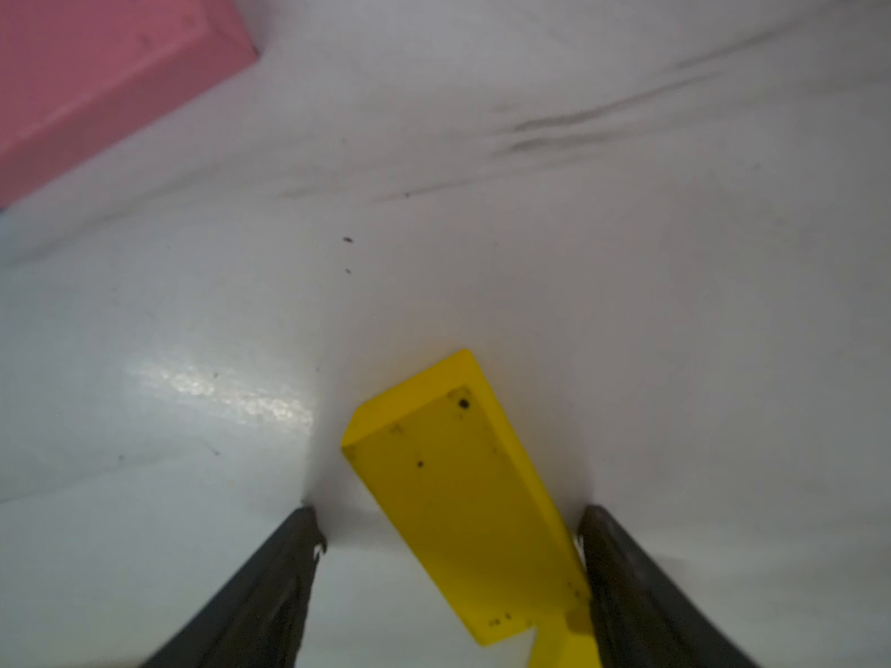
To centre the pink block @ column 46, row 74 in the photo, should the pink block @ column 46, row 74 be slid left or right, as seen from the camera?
Right.
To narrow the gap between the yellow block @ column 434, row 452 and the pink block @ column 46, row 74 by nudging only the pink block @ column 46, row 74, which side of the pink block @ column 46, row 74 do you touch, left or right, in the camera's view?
Left.
